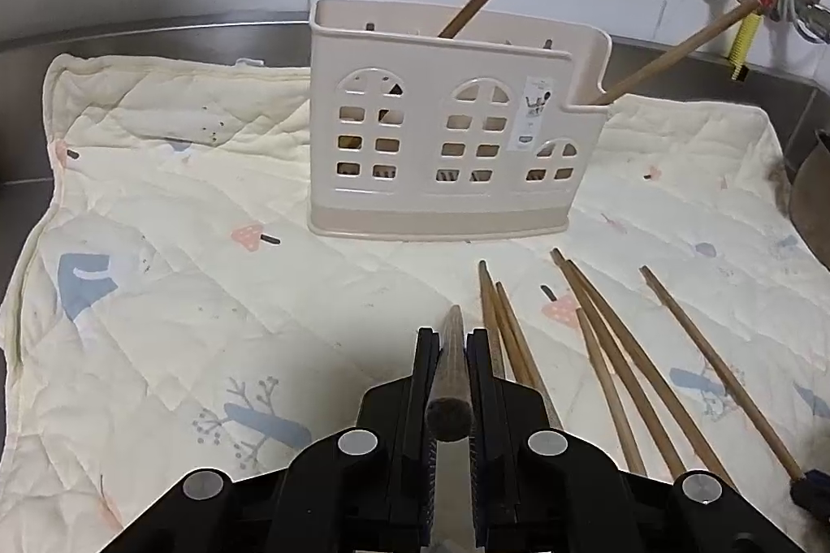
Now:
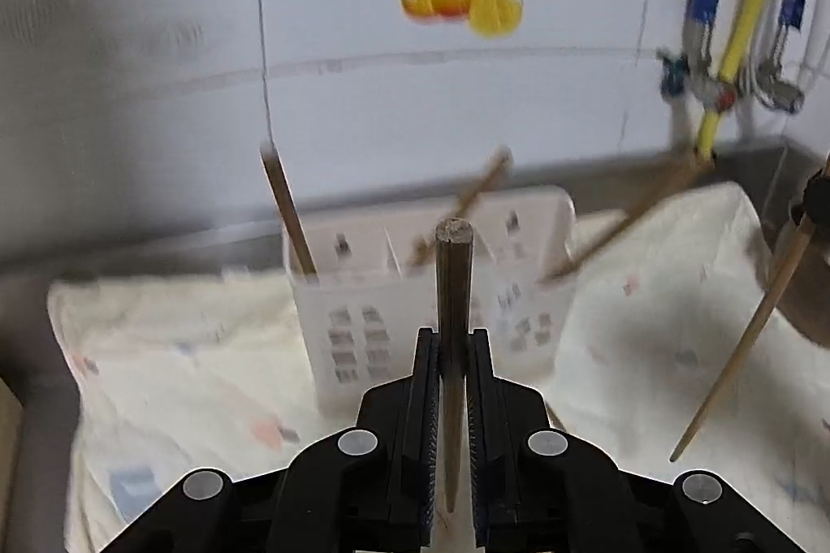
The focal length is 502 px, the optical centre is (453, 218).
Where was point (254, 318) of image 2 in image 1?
[258, 118]
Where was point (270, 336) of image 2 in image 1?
[273, 141]
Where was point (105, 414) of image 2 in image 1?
[76, 204]
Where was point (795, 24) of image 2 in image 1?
out of view
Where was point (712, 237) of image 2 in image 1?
[736, 152]
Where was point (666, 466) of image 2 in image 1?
[682, 342]
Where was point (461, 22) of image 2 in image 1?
out of view
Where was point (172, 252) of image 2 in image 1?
[188, 35]
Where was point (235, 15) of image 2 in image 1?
out of view
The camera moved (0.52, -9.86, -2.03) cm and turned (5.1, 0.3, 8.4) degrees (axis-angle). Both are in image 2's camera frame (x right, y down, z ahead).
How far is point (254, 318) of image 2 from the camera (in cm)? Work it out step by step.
In image 1: (258, 118)
Lens distortion: too large to triangulate
Estimated depth ≈ 36.3 cm
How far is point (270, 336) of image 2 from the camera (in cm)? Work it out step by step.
In image 1: (273, 141)
Lens distortion: too large to triangulate
Estimated depth ≈ 37.7 cm
